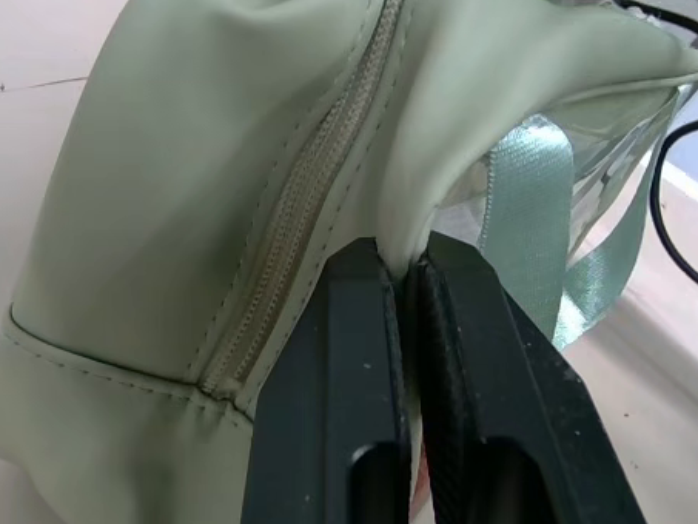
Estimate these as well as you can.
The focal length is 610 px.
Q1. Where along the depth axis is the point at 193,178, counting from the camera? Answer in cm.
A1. 10.4

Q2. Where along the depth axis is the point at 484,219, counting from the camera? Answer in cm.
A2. 11.2

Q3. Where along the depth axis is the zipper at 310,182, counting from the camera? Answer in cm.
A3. 10.6

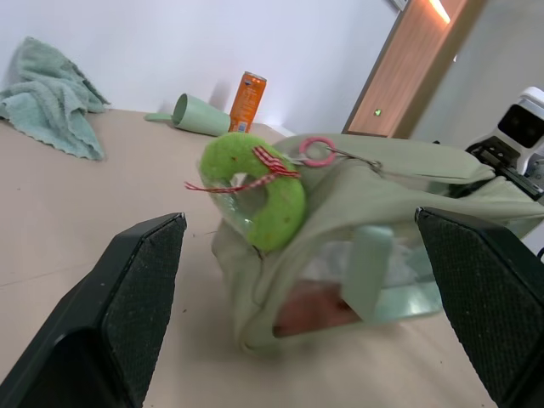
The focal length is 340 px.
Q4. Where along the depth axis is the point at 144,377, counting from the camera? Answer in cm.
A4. 7.1

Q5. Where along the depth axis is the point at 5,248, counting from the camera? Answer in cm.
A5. 26.1

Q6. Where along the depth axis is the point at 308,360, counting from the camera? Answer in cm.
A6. 28.0

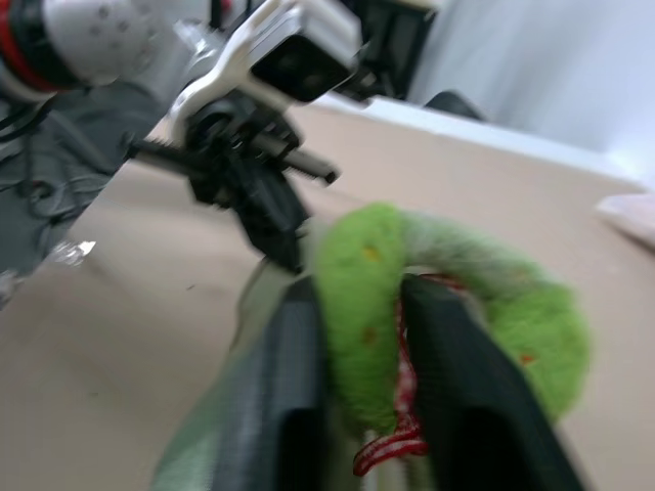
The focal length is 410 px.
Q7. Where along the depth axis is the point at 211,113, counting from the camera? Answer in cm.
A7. 19.6

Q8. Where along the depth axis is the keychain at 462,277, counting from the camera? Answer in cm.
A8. 9.5

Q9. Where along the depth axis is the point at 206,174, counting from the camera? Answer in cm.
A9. 20.5

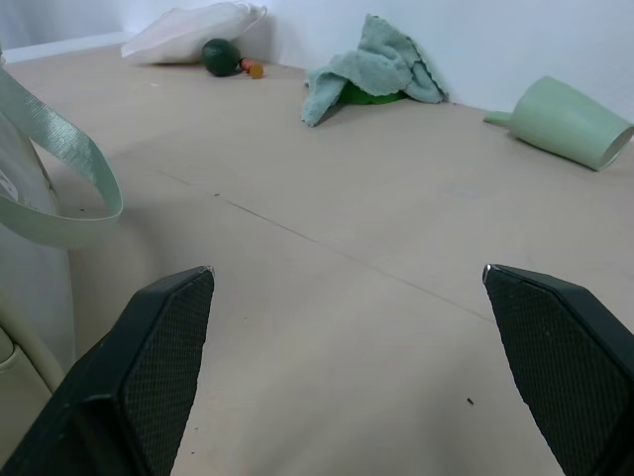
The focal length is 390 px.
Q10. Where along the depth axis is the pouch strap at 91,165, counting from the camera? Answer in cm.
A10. 22.6

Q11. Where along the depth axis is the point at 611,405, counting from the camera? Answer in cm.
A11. 6.0

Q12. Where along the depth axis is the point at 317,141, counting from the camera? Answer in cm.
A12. 42.8

